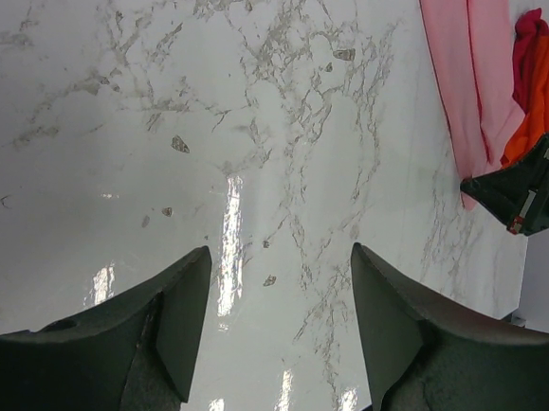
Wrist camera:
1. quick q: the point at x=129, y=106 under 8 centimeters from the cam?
nope
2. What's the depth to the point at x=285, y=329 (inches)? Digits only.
10
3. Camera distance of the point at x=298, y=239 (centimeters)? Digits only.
25
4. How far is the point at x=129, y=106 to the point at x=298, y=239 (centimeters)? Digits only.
14
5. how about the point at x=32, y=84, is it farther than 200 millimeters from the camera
nope
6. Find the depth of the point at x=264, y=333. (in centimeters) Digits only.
24
